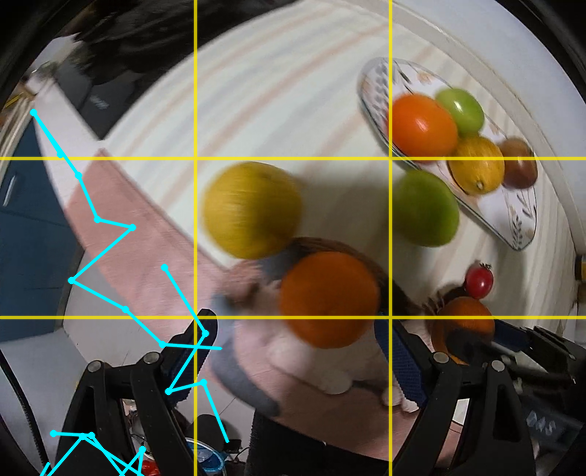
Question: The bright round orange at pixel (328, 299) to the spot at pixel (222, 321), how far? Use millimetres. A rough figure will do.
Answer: About 90mm.

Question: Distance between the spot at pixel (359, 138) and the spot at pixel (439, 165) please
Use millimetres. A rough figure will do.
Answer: About 84mm.

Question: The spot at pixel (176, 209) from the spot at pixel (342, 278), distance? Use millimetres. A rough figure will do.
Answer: About 140mm.

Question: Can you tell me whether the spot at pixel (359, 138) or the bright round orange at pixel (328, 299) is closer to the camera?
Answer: The bright round orange at pixel (328, 299).

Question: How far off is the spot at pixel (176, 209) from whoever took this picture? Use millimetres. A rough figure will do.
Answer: About 167mm.

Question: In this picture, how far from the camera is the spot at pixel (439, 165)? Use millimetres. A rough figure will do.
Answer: About 173mm.

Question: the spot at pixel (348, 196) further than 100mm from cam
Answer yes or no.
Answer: Yes.

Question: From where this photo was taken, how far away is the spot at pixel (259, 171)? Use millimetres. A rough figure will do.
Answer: About 113mm.

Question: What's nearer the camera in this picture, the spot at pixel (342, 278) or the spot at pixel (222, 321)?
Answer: The spot at pixel (342, 278).

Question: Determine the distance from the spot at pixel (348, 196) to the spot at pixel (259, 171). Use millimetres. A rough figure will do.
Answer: About 86mm.

